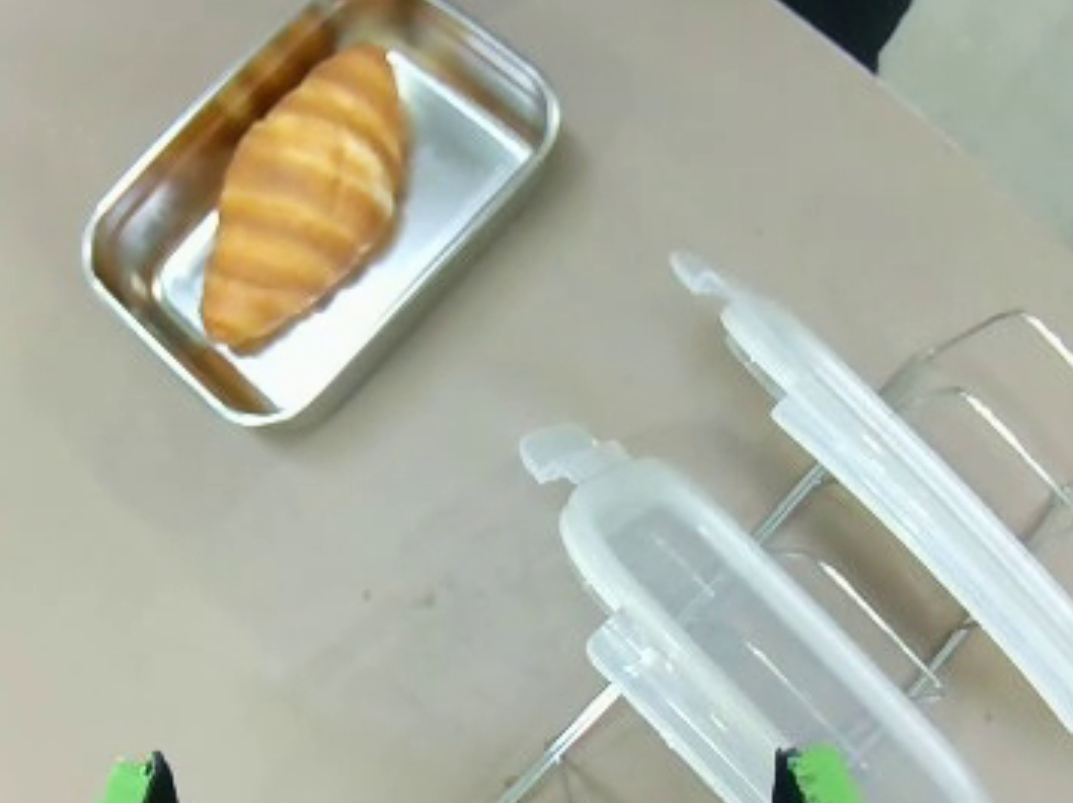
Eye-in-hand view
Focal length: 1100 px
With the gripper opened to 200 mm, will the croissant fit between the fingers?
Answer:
yes
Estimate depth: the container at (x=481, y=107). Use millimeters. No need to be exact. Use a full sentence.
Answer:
The picture puts the container at (x=481, y=107) at a depth of 471 mm.
